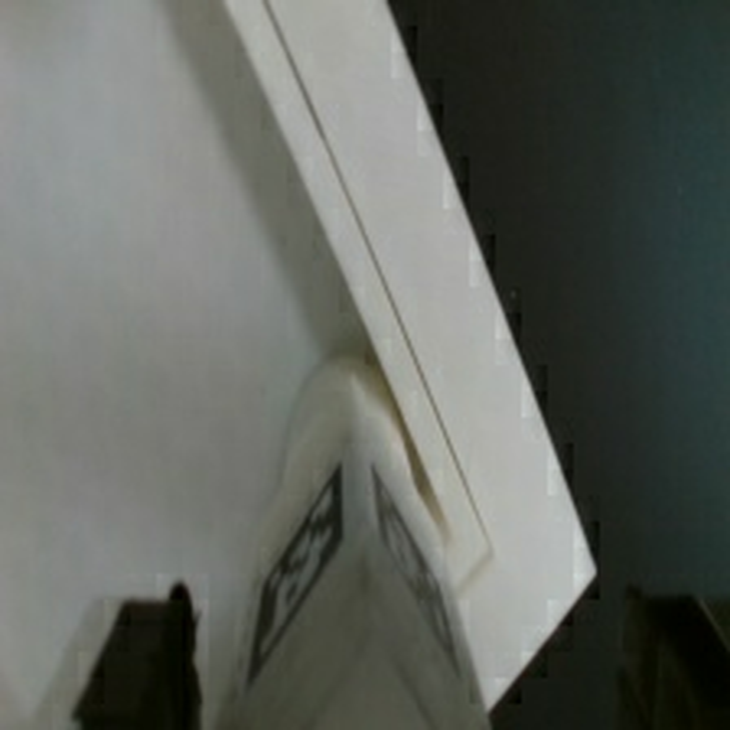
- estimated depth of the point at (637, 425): 6.3 in
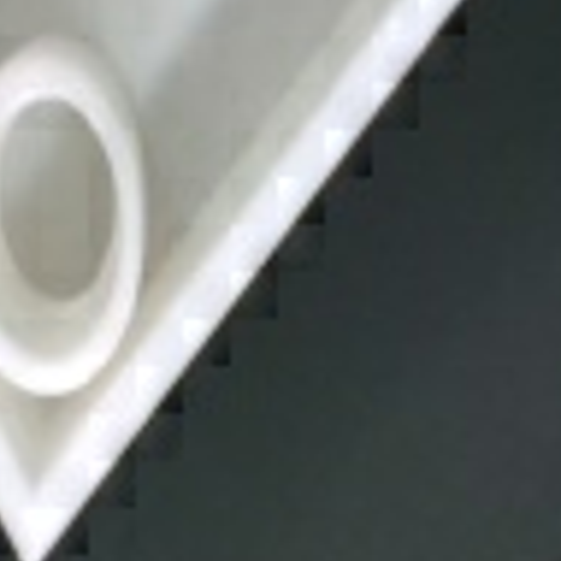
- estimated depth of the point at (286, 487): 7.6 in
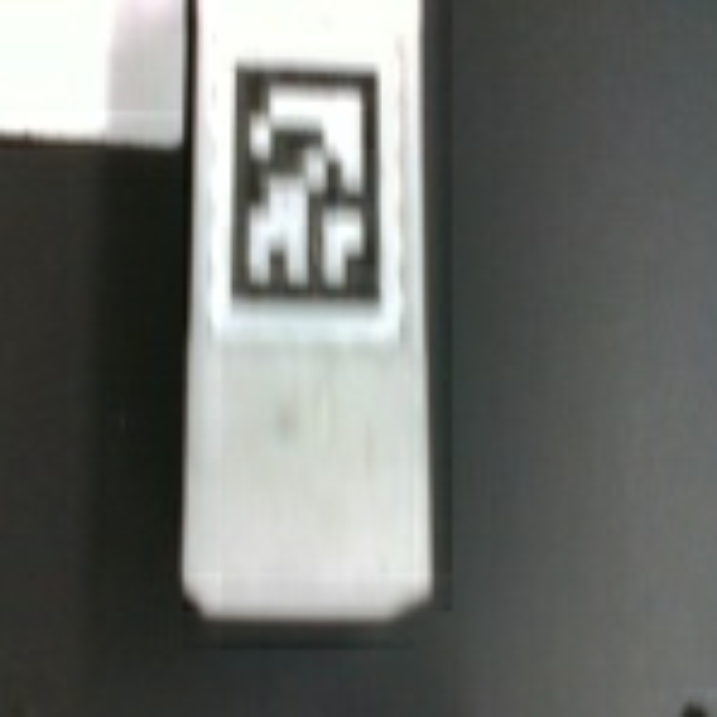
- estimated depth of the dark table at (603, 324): 5.2 in
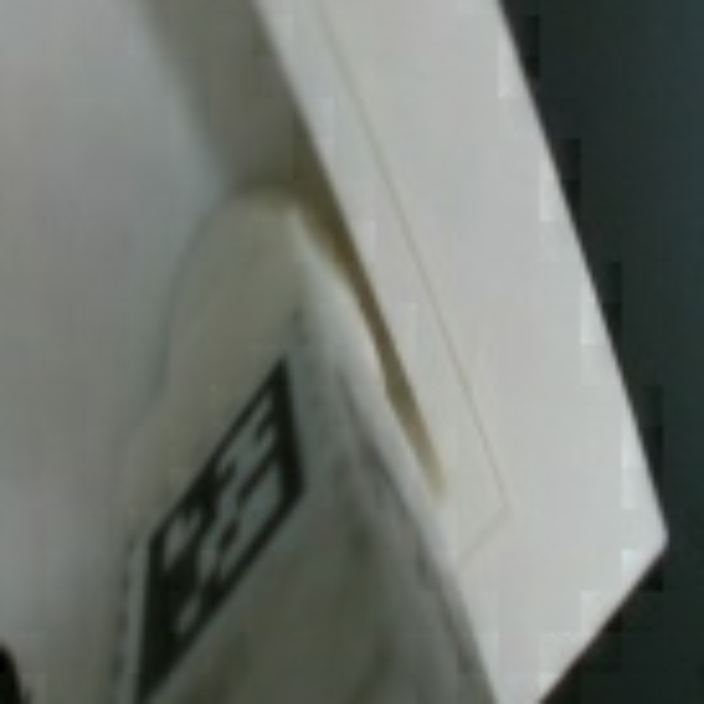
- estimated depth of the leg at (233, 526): 3.1 in
